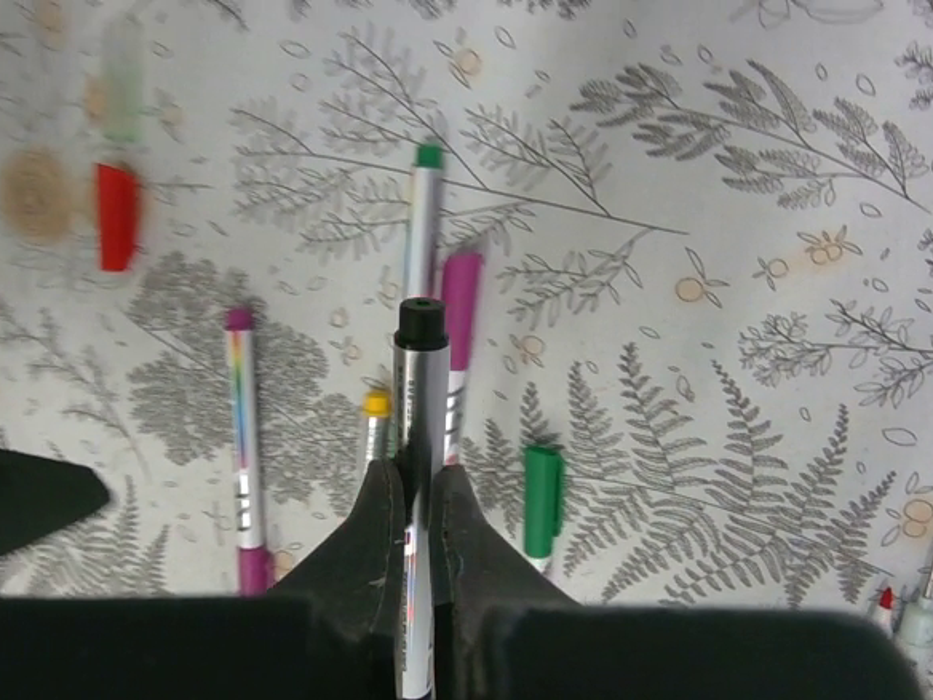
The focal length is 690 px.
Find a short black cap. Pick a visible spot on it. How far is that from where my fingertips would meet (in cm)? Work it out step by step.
Where the fingertips would meet: pixel (423, 476), depth ≈ 14.9 cm
Short black cap: pixel (422, 336), depth ≈ 12.8 cm
Forward = object depth − fingertip depth = 12.8 − 14.9 = -2.1 cm
Right of the fingertips ≈ 0.0 cm
Down from the fingertips ≈ -2.8 cm
Straight-line distance = √(forward² + right² + down²) = √((-2.1)² + 0.0² + (-2.8)²) = 3.5 cm
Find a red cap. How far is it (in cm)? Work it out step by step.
Pixel: (117, 182)
Edge pixels: (117, 167), (117, 270)
Size in the image = 270 − 167 = 103 px
Physical size ≈ 4.0 cm
Depth = focal length × physical size ÷ size in the image = 690 × 4.0 ÷ 103 = 26.8 cm
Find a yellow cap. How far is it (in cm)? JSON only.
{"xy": [376, 400], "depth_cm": 26.1}
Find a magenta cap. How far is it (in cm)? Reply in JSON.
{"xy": [464, 296], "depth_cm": 24.2}
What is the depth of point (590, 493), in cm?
25.6
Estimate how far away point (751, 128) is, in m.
0.216
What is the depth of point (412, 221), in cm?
24.1
